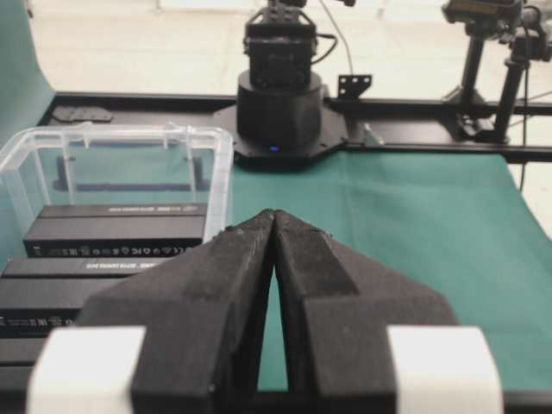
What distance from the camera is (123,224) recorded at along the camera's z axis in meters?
0.444

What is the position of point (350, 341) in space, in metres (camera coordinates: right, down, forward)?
(0.012, 0.020, 0.079)

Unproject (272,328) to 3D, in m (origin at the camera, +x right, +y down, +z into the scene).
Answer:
(0.004, 0.110, 0.484)

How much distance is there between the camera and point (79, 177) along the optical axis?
1.678ft

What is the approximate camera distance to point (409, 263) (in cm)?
55.0

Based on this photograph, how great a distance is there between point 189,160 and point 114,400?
44.5 centimetres

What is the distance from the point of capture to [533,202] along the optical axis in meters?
0.673

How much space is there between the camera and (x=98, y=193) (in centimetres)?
52.4

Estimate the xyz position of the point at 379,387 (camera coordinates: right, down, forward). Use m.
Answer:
(0.015, 0.024, 0.071)

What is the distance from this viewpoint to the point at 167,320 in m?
0.083

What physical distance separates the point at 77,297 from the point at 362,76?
2.059 ft

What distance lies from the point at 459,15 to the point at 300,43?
0.686 ft

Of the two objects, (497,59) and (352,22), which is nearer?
(497,59)

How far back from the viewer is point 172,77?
2376mm

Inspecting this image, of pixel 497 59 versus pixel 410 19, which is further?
pixel 410 19

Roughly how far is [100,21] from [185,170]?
9.376 ft

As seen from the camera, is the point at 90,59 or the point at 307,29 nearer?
the point at 307,29

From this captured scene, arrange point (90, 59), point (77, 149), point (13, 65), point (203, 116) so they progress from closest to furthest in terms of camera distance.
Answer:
point (77, 149), point (13, 65), point (203, 116), point (90, 59)

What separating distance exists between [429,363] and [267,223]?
0.261 feet

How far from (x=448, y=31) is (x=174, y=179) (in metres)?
2.909

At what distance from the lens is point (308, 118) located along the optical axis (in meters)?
0.739

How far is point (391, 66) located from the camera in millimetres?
2561

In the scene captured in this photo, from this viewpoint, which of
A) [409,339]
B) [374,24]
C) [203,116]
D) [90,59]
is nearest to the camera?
[409,339]
